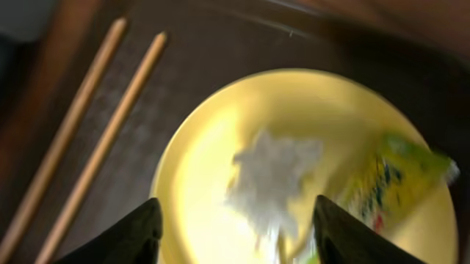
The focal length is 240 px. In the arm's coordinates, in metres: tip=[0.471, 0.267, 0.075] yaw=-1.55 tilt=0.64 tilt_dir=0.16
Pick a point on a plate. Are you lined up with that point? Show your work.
Plate: pixel (301, 103)
Where the gripper would land if it went straight down: (243, 201)
Gap right in the image ≈ 0.043 m
Gap up in the image ≈ 0.071 m
Image right, in the arm's axes = (cos(yaw), sin(yaw)) = (cos(-1.55), sin(-1.55)) = (0.021, -1.000)
Image up, in the arm's axes = (-sin(yaw), cos(yaw)) = (1.000, 0.021)
Move = gap right × image right + gap up × image up = 0.043 × (0.021, -1.000) + 0.071 × (1.000, 0.021) = (0.072, -0.042) m
New position = tip + move = (0.471, 0.267) + (0.072, -0.042) = (0.543, 0.225) m
Length of the move = √(0.072² + (-0.042)²) = 0.083 m
Lined up (within 0.02 m)? 0.083 ≥ 0.02, so no
